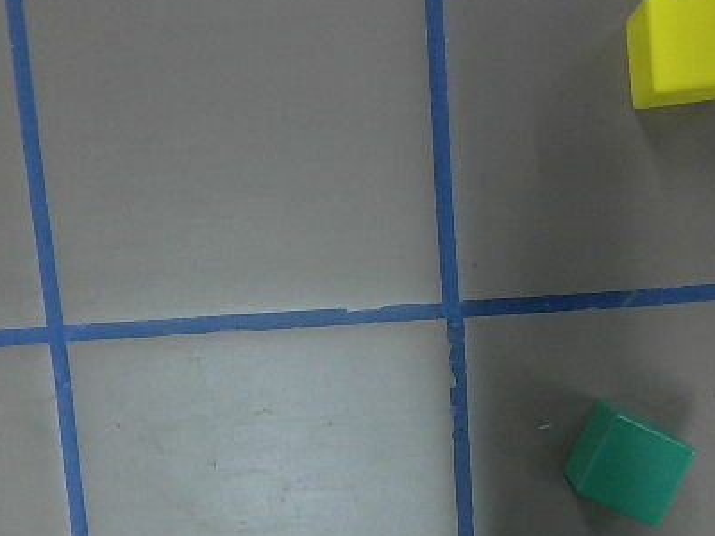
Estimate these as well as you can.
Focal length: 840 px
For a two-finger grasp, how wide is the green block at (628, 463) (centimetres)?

6.0

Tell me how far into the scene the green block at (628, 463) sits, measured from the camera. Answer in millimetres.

470

